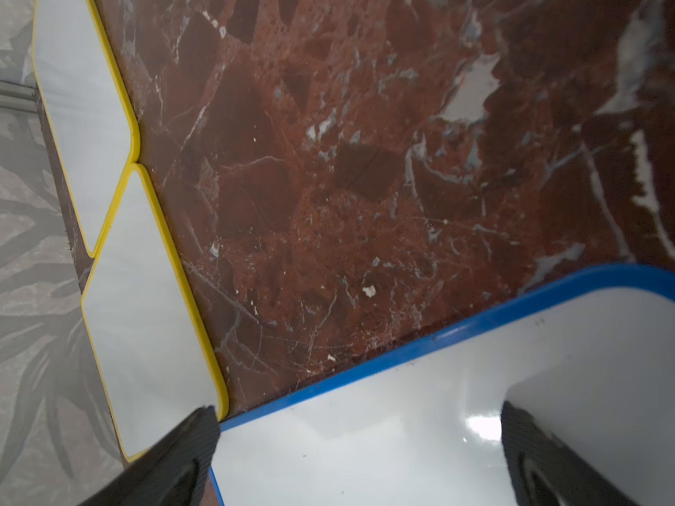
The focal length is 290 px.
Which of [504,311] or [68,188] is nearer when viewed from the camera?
[504,311]

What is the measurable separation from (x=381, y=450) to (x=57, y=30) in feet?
1.645

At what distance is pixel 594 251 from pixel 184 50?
24.1 cm

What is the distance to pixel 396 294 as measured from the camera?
0.119 meters

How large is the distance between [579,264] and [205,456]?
0.122m

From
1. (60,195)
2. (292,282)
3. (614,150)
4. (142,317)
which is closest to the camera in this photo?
(614,150)

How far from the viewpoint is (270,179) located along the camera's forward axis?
6.29 inches

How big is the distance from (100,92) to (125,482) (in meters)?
0.336

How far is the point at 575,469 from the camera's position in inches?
2.47

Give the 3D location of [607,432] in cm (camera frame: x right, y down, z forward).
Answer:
(7.8, 4.8, 7.9)

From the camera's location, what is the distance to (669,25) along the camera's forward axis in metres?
0.064

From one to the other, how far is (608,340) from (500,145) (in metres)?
0.061

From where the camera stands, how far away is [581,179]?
7.7cm

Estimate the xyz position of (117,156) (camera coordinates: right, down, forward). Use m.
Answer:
(-0.199, -0.082, 0.282)

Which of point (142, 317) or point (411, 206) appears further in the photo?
point (142, 317)

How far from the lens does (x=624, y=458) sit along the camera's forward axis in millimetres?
77

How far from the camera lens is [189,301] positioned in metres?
0.229

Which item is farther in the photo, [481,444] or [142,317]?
[142,317]

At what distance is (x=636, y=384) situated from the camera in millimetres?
74

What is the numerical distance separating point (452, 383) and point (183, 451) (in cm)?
8.7

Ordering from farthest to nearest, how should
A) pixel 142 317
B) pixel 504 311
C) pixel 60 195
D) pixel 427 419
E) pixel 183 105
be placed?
pixel 60 195
pixel 142 317
pixel 183 105
pixel 427 419
pixel 504 311

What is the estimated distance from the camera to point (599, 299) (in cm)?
7.7

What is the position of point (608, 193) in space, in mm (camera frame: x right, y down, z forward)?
(73, -15, 74)
